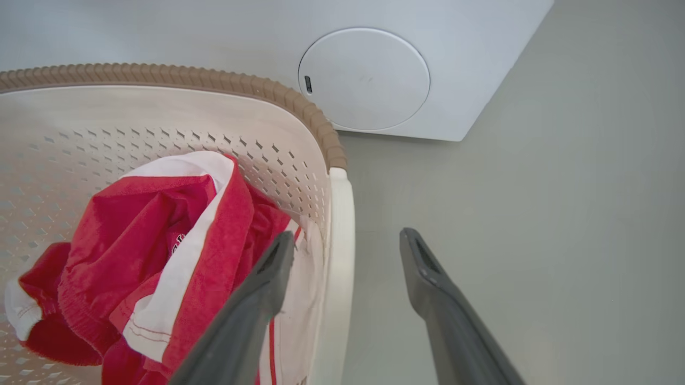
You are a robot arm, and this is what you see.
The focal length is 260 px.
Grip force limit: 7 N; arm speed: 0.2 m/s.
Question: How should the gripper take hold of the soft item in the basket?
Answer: Pinch a raised fold and lift gently.

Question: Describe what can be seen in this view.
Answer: A pale basket with small holes and a tan, rope-like rim holds red and white fabric. Behind it is the lower part of a white appliance or cabinet with a circular panel, standing on a plain grey-green floor. Two dark gripper fingers reach in from the bottom of the view.

Question: am i right that the white washing machine at pixel (455, 63) is further from camera than the surface at (598, 96)
Reply YES or NO.
Answer: NO

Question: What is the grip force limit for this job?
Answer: The grip force limit is 7 N.

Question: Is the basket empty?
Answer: No, there is fabric inside it.

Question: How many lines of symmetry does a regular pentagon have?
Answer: A regular pentagon has five lines of symmetry.

Question: At what distance from the camera does the round cover at pixel (363, 81) appear? [millimeters] Leave out the unit.
Answer: 244

